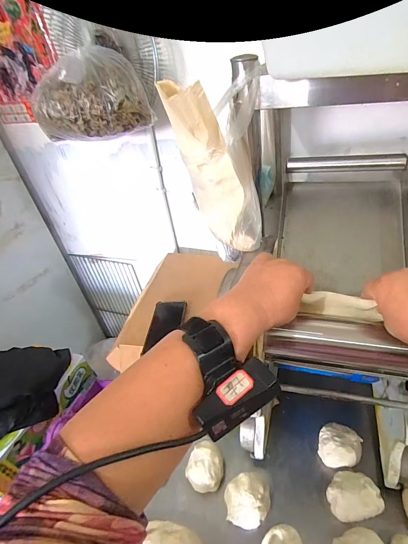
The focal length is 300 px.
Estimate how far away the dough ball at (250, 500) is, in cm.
49.3
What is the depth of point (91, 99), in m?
0.567
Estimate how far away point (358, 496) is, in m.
0.468
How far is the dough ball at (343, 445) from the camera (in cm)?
54.0
